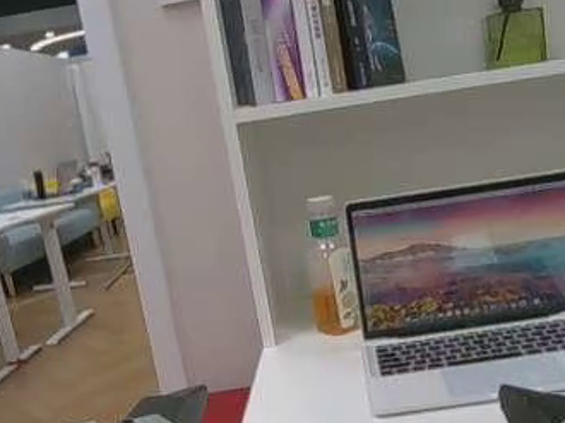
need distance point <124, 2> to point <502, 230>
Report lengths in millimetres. 94 mm
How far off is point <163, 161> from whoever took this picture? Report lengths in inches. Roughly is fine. 6 in
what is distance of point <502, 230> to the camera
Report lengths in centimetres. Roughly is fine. 15 cm
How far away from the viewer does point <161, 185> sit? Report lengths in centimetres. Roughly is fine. 16 cm
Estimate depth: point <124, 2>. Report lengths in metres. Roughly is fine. 0.15 m
